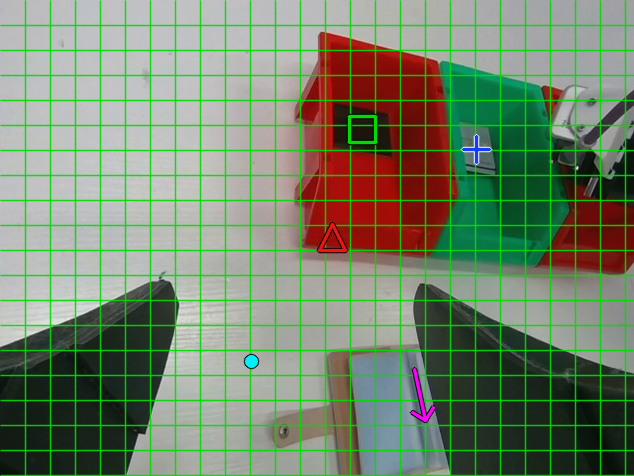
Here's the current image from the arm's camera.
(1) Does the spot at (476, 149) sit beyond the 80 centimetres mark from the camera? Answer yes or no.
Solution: No.
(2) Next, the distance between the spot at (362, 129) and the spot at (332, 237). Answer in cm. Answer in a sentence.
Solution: As the crow flies, the spot at (362, 129) to the spot at (332, 237) is 14.2 centimetres.
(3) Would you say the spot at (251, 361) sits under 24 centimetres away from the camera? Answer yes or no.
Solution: No.
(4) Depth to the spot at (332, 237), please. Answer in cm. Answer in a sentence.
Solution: The z-distance from the camera to the spot at (332, 237) is 35.5 centimetres.
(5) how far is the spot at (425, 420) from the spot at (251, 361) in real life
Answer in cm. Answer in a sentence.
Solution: Going straight from the spot at (251, 361) to the spot at (425, 420) covers 15.6 centimetres.
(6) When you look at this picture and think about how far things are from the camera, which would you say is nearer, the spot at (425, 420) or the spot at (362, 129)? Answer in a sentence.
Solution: In the depth comparison of the spot at (425, 420) and the spot at (362, 129), the closer one is the spot at (425, 420).
